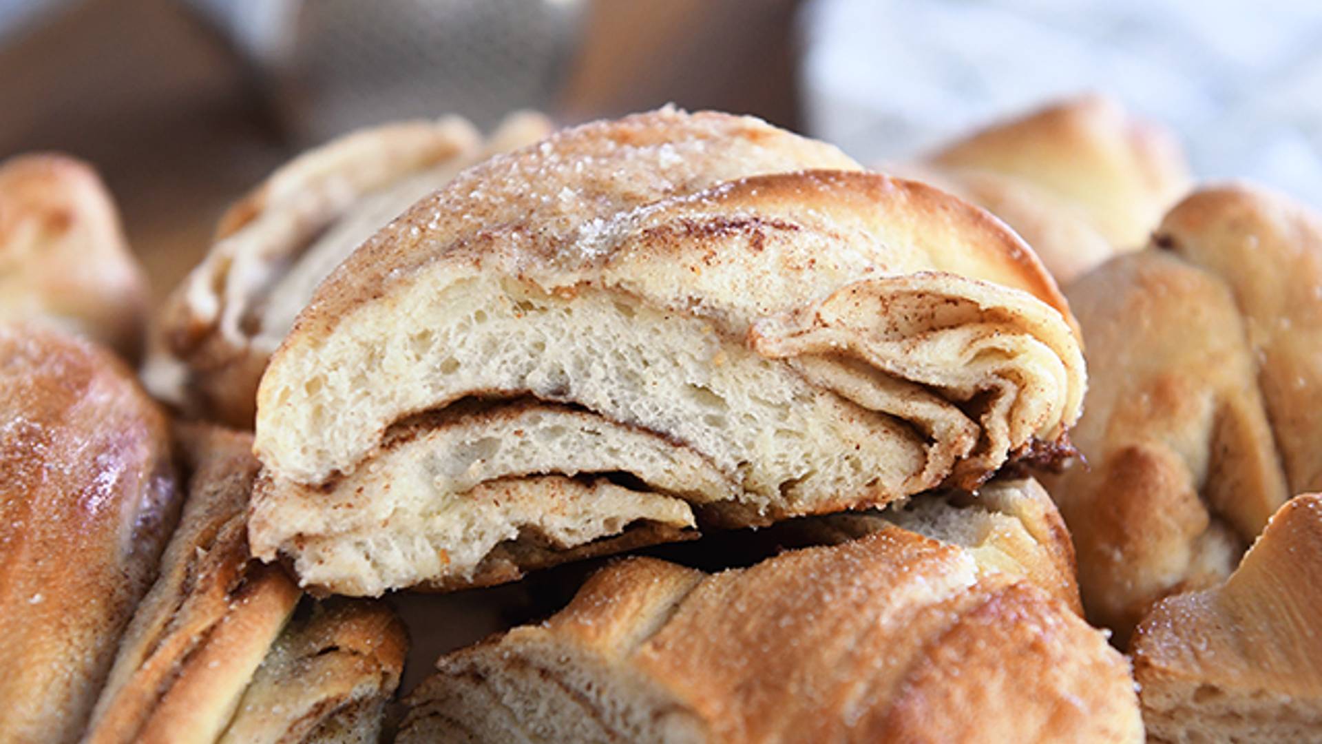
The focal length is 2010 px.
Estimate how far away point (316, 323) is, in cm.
21.7
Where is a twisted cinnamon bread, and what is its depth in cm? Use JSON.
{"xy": [301, 252], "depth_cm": 30.3}
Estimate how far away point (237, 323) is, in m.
0.283
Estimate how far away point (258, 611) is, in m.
0.218
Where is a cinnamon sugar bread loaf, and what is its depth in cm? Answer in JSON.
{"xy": [646, 354], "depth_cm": 21.9}
